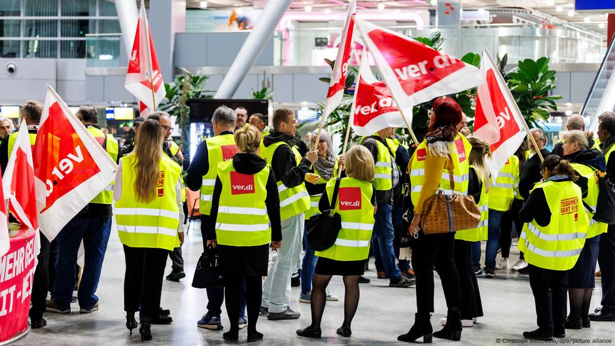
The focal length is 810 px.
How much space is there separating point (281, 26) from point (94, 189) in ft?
74.1

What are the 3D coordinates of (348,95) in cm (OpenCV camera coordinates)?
(60, -114, 1191)

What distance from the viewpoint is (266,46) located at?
902 inches

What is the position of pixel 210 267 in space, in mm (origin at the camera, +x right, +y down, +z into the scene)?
(-725, 713, 6105)

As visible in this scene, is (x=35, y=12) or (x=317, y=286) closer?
(x=317, y=286)

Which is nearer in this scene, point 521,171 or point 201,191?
point 201,191

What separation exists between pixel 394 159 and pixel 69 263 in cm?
372

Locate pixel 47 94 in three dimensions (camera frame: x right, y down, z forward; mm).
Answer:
(-2030, -613, 6344)

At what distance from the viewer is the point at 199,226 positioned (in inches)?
576

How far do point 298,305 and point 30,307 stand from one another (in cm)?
236

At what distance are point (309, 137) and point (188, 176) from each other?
623 cm

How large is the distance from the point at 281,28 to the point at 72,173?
22164 mm

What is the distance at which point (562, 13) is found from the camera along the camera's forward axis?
111ft

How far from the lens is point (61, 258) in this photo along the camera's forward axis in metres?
6.89

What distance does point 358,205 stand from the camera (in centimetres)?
623

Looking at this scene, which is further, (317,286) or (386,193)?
(386,193)

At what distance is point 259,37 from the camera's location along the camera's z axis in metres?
19.6

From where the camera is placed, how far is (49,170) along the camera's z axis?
245 inches

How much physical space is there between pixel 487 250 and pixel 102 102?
59.3ft

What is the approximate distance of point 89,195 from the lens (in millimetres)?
6184

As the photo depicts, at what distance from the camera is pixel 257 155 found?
19.7 feet

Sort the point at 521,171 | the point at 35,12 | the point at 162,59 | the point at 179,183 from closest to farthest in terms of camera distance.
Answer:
the point at 179,183 → the point at 521,171 → the point at 162,59 → the point at 35,12

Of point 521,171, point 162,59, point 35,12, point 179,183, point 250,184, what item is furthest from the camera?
point 35,12
